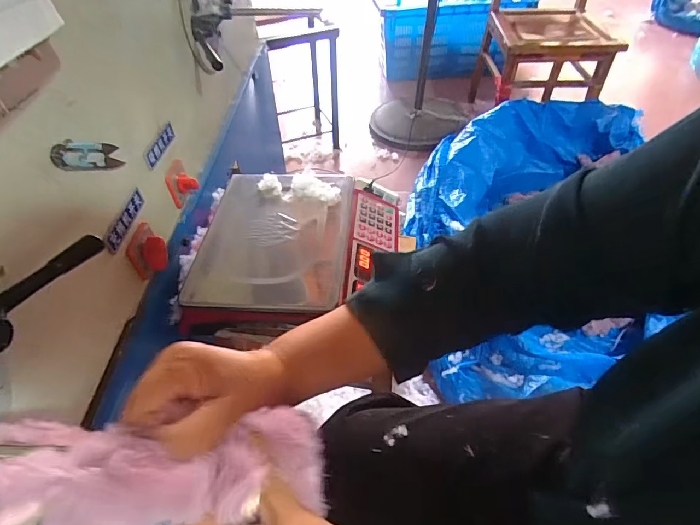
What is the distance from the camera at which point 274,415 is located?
0.265 meters

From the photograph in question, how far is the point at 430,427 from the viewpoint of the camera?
1.412 feet

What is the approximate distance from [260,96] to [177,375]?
1.234 meters

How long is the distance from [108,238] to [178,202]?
0.619 feet

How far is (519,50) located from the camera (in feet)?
4.942

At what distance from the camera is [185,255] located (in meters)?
0.645

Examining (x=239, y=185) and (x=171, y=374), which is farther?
(x=239, y=185)

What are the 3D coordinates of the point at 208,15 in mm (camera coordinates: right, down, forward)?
(-243, -425, 712)

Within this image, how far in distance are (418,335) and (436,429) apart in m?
0.155

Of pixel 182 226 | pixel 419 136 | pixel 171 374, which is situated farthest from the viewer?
pixel 419 136

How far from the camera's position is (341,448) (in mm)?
418

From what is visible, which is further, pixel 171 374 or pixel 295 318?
pixel 295 318

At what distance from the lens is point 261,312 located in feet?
1.864

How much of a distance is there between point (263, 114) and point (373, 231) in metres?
0.920

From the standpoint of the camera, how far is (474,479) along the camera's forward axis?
39.3cm

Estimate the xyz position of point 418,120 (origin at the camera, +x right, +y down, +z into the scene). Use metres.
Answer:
(0.293, -0.611, 1.784)

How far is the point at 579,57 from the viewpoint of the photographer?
1.501 m

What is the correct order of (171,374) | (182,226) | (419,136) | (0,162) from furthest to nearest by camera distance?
(419,136)
(182,226)
(0,162)
(171,374)

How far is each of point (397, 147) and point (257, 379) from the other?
5.334ft

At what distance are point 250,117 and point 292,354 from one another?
51.59 inches

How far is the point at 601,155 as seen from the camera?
4.998 ft

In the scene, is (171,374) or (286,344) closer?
(171,374)

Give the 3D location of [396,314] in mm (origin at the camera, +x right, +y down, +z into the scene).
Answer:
(36, 40, 321)
